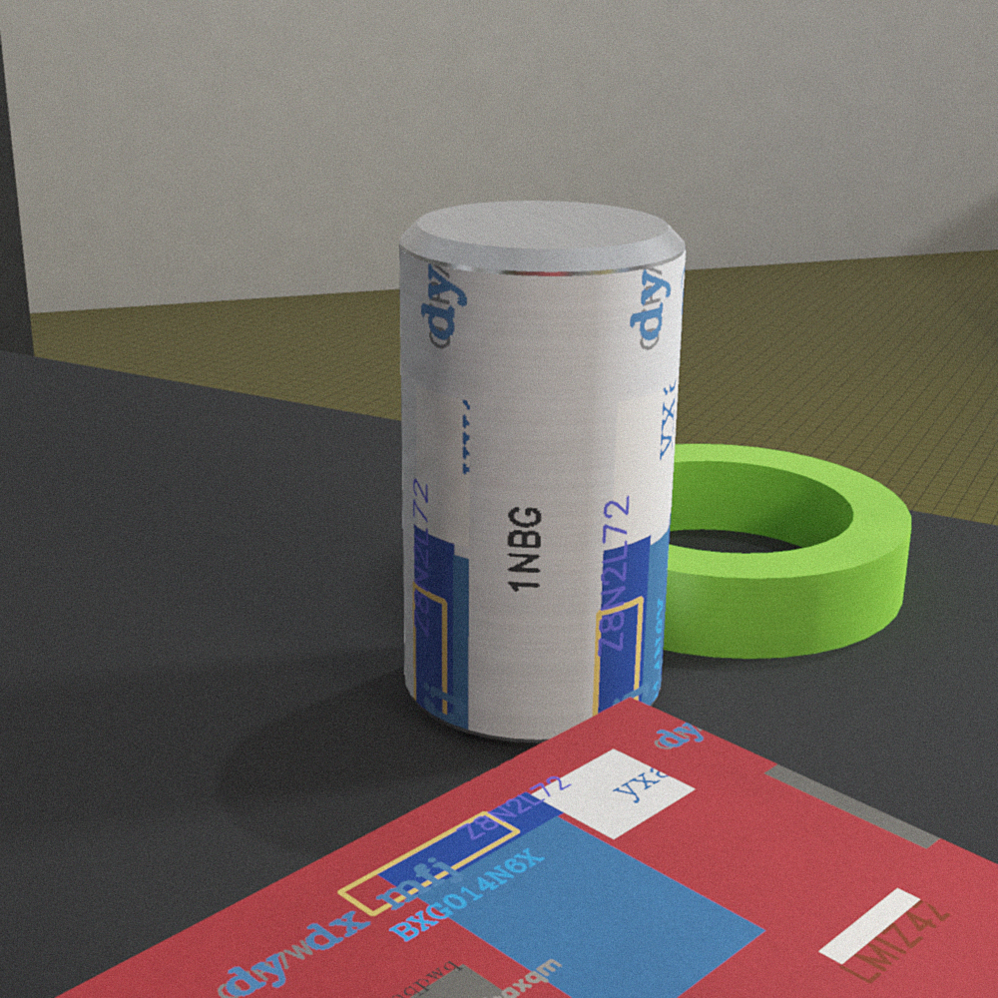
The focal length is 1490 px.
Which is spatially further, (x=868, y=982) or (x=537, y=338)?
(x=537, y=338)

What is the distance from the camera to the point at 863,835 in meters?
0.160

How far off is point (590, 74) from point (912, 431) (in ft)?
4.467

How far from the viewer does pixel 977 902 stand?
0.149 metres

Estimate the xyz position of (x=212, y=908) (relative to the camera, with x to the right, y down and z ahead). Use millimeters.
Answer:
(-58, 83, 303)

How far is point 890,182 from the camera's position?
3857 mm

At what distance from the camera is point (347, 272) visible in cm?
347.8

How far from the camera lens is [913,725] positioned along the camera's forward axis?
37.5 centimetres

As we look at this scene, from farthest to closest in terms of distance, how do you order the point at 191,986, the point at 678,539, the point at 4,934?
the point at 678,539 > the point at 4,934 > the point at 191,986

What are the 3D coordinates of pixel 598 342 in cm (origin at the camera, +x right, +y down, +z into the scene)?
(2.1, -3.4, 32.3)

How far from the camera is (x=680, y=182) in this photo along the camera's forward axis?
3.668 metres

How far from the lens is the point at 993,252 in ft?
13.100

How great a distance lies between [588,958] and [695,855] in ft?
0.068

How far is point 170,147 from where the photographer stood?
3.252 m

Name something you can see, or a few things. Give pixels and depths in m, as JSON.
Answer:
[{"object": "can", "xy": [536, 461], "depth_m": 0.331}]

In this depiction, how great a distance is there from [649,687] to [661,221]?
0.372ft

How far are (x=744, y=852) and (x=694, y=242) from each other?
12.051 feet

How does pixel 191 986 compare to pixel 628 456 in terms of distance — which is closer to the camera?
pixel 191 986
